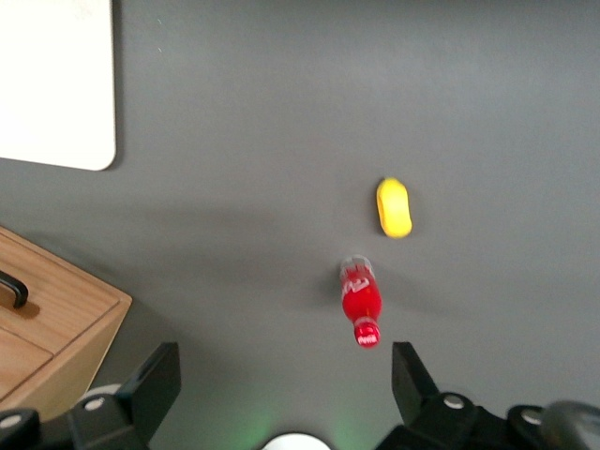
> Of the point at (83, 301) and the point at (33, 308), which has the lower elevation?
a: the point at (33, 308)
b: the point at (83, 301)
b: the point at (83, 301)
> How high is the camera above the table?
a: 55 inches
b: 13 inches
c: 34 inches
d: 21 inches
d: 21 inches
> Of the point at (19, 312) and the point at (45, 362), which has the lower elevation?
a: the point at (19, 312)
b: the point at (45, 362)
a: the point at (19, 312)
